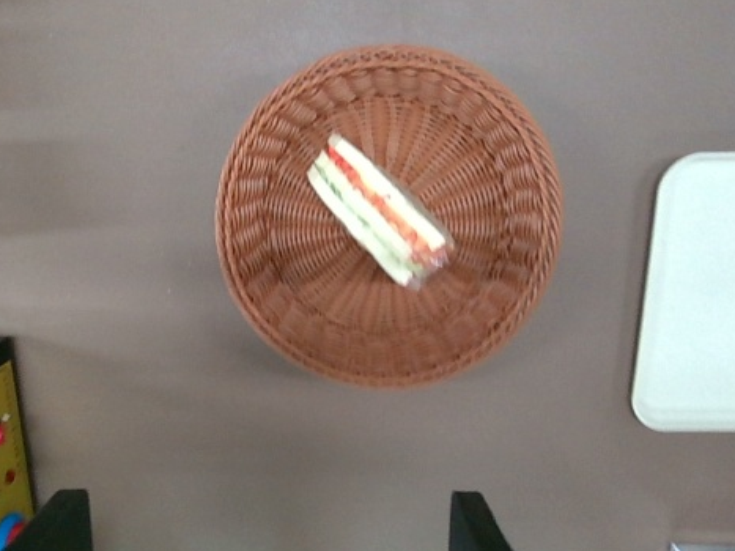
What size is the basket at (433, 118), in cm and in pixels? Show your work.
True span ≈ 28.9 cm
Opposite edges: (216, 216), (559, 216)
Apparent span = 559 − 216 = 343 px
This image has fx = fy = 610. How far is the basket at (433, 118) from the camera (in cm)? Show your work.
Depth = focal length × true span ÷ apparent span = 610 × 28.9 ÷ 343 = 51.4 cm
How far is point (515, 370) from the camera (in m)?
0.60
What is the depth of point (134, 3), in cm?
53.7
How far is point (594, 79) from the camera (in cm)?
52.7
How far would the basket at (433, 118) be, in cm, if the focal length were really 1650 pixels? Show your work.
Depth = focal length × true span ÷ apparent span = 1650 × 28.9 ÷ 343 = 139.0 cm
